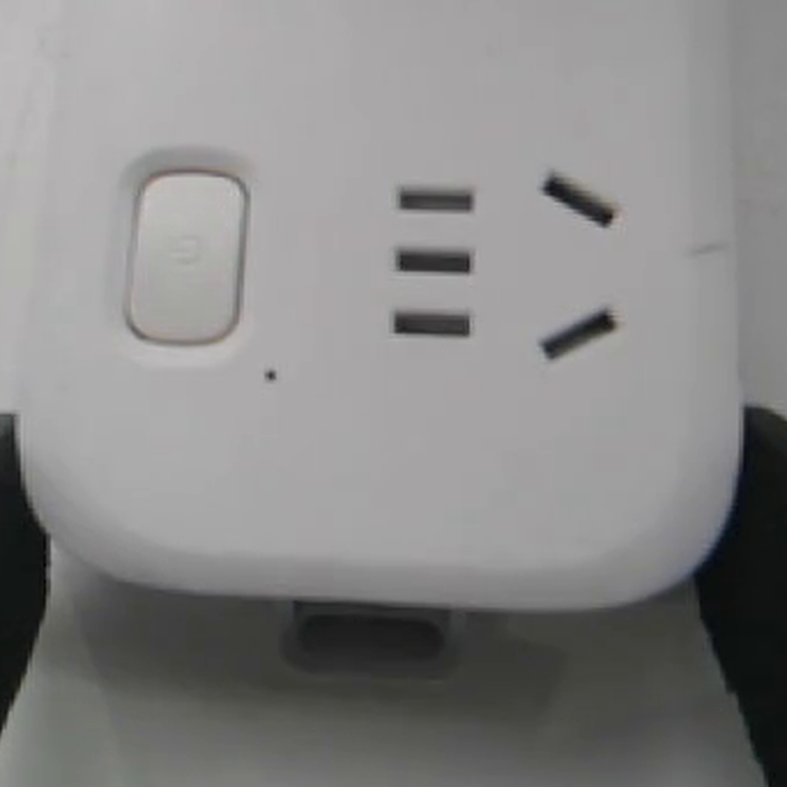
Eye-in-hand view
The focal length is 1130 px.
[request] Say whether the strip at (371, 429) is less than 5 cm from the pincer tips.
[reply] Yes.
